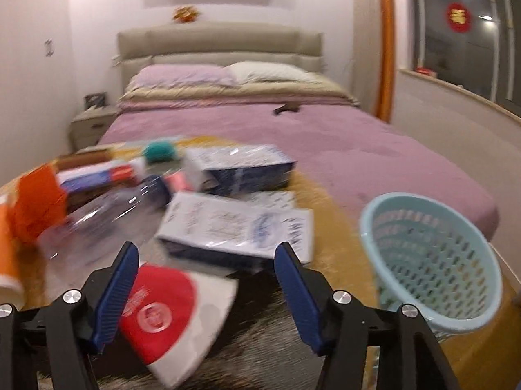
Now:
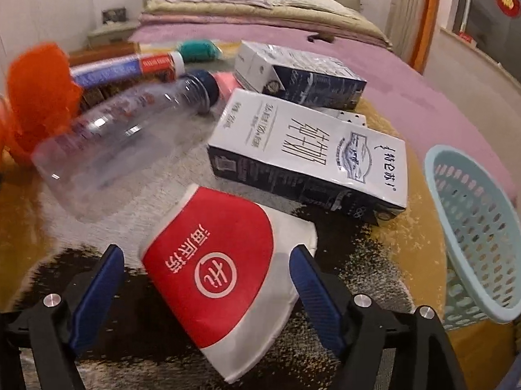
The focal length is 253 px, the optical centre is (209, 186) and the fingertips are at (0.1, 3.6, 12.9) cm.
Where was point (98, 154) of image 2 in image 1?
[83, 242]
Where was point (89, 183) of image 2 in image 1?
[78, 262]
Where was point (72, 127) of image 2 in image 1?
[63, 222]
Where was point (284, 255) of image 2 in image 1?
[204, 304]
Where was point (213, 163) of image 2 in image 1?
[167, 246]
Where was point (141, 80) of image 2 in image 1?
[112, 185]
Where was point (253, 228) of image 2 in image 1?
[181, 287]
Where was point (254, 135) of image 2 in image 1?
[188, 225]
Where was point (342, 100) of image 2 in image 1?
[273, 182]
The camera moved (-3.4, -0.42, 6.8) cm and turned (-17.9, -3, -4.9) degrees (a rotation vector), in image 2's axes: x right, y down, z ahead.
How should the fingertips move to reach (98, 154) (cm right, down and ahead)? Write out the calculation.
Match in image 1: (83, 242)
Lens distortion: too large to triangulate
Depth by eye ≈ 14.5 cm
Right of the camera ≈ -6.8 cm
Down from the camera ≈ -1.9 cm
From the fingertips = (right, down, depth) − fingertips = (-6.8, -1.9, 14.5) − (0.1, 3.6, 12.9) = (-6.9, -5.5, 1.6) cm
Would closing now pinch that exact spot? no
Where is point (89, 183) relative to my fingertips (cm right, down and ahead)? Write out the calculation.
Match in image 1: (78, 262)
Lens distortion: too large to triangulate
Depth by eye ≈ 15.4 cm
Right of the camera ≈ -7.9 cm
Down from the camera ≈ -0.2 cm
From the fingertips = (right, down, depth) − fingertips = (-7.9, -0.2, 15.4) − (0.1, 3.6, 12.9) = (-8.0, -3.8, 2.5) cm
Would closing now pinch that exact spot? no
